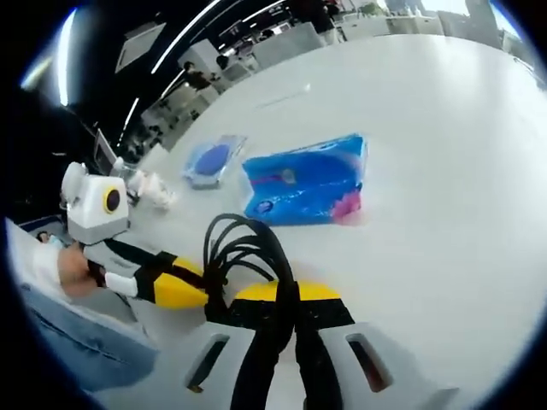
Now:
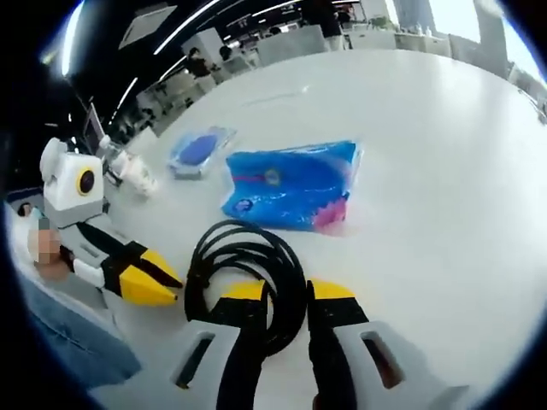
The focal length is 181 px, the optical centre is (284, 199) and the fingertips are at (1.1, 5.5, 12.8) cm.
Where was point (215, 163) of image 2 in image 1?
[231, 170]
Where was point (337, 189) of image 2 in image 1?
[350, 181]
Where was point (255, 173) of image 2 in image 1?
[273, 174]
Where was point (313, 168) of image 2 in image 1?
[325, 164]
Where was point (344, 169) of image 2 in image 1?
[354, 161]
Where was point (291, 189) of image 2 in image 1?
[307, 186]
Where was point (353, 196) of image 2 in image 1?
[365, 186]
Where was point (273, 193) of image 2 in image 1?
[291, 192]
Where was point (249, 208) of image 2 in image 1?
[269, 209]
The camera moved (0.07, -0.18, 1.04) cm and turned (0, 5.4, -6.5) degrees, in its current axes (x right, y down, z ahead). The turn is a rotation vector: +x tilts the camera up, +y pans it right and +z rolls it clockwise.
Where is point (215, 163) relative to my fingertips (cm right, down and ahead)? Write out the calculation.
Match in image 1: (231, 170)
Lens distortion: small
With the camera's turn undone = (231, 170) rotated by (0, -5.4, 6.5) degrees = (216, 162)
Shift in x = 216 - 215 = 1 px, too small to triangulate
Depth: about 28.0 cm
Right of the camera: about -11.5 cm
Down from the camera: about -5.9 cm
From the fingertips = (right, down, depth) - fingertips = (-11.5, -5.9, 28.0) - (1.1, 5.5, 12.8) = (-12.6, -11.4, 15.2) cm
Between the fingers? no
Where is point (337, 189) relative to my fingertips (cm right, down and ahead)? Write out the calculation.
Match in image 1: (350, 181)
Lens distortion: small
With the camera's turn undone = (350, 181) rotated by (0, -5.4, 6.5) degrees = (333, 188)
Shift in x = 333 - 337 = -4 px, too small to triangulate
Depth: about 15.6 cm
Right of the camera = (x - centre x) * depth / focal length = (337 - 284) * 15.6 / 181 = 4.6 cm
Down from the camera = (y - centre y) * depth / focal length = (189 - 199) * 15.6 / 181 = -0.9 cm
From the fingertips = (right, down, depth) - fingertips = (4.6, -0.9, 15.6) - (1.1, 5.5, 12.8) = (3.5, -6.4, 2.8) cm
Between the fingers? no
